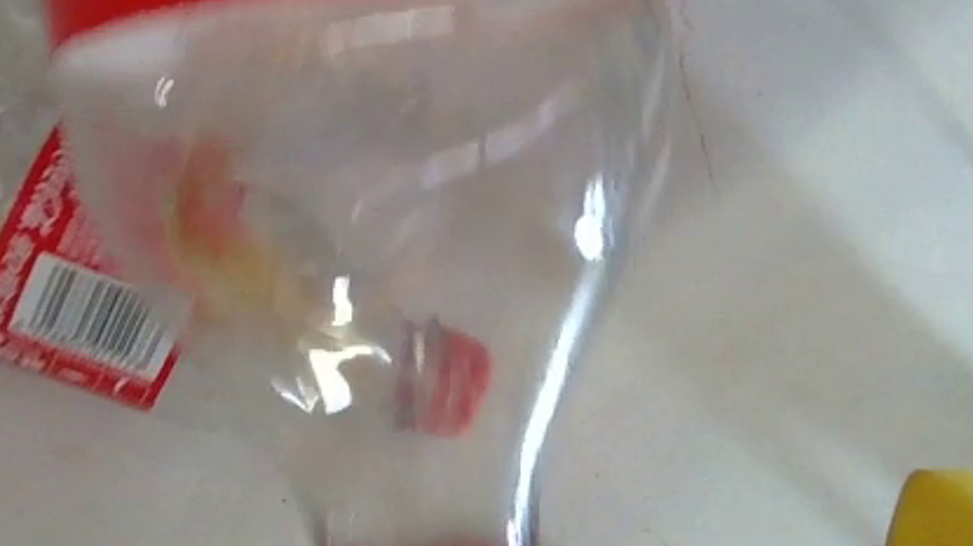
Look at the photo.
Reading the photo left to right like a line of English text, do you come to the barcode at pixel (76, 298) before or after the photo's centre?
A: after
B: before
B
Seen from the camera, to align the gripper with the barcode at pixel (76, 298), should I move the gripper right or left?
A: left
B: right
A
